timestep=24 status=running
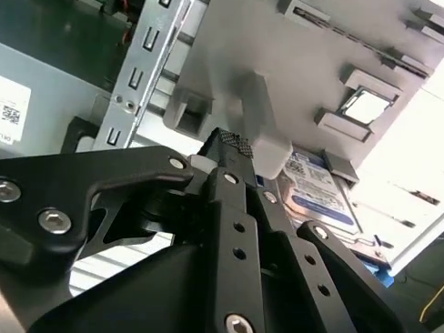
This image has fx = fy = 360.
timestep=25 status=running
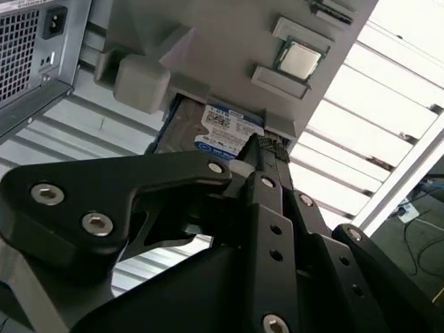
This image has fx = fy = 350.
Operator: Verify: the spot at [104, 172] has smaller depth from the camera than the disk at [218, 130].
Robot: Yes
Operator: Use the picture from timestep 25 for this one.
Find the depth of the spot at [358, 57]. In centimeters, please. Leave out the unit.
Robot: 33.7
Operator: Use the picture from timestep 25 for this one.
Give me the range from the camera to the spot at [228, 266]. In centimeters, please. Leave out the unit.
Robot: 8.3
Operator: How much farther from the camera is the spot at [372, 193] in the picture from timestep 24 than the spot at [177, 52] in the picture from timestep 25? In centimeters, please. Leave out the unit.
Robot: 14.3
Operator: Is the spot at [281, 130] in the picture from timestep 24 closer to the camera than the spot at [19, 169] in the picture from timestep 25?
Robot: No
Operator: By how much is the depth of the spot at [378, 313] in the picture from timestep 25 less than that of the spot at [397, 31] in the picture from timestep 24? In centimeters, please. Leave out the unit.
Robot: 25.6
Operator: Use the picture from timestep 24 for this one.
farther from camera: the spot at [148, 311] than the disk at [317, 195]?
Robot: No
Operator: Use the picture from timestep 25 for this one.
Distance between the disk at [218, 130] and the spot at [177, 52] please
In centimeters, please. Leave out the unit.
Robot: 7.2
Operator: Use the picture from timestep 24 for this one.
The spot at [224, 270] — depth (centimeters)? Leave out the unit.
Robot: 7.5
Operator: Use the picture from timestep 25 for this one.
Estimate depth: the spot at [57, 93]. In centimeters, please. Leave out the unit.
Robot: 34.7
